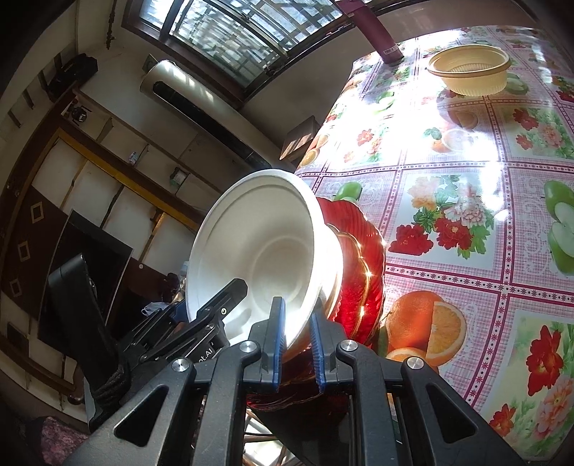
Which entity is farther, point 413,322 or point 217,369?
point 413,322

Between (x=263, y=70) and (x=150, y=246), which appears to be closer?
(x=263, y=70)

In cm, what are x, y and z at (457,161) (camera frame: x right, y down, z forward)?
(17.0, -8.8, 16.7)

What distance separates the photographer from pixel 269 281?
0.18 m

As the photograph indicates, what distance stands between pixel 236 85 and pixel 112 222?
171.0 centimetres

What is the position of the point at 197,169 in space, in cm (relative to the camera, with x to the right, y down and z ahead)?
(-87.2, -71.5, 181.8)

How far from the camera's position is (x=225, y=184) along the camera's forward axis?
200.2 cm

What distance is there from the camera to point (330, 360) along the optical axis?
73 millimetres

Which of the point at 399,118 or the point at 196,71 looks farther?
the point at 196,71

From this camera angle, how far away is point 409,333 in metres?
0.14

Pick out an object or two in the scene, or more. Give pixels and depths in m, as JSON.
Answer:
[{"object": "worktop", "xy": [466, 222], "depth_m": 0.140}]

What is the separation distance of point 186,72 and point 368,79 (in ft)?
6.36

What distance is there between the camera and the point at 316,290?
0.10 metres

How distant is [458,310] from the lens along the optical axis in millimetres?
117

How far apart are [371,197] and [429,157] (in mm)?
86

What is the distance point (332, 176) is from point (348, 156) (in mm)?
44

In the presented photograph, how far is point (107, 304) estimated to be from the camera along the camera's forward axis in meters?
1.35

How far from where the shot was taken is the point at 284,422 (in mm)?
153
